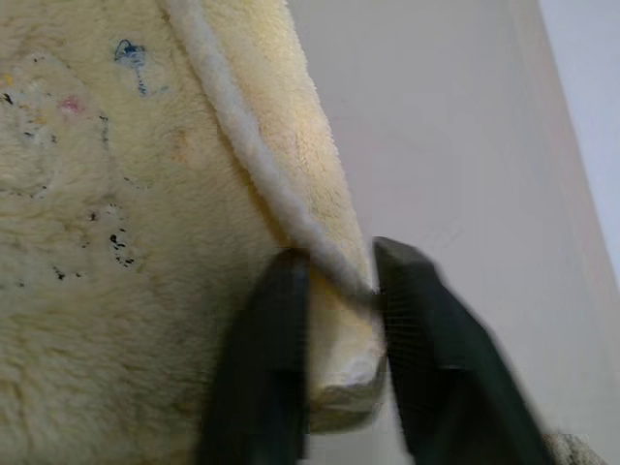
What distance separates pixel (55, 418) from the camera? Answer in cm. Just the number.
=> 6.6
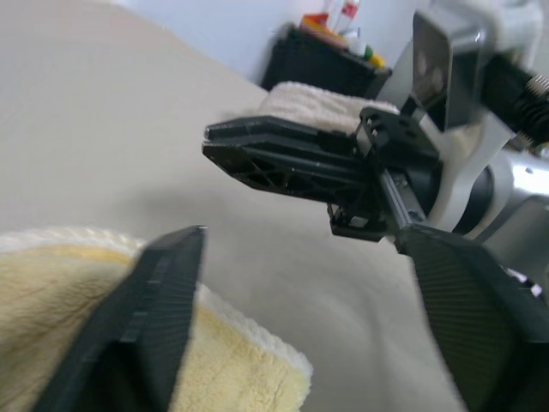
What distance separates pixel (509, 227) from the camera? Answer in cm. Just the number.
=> 17.0
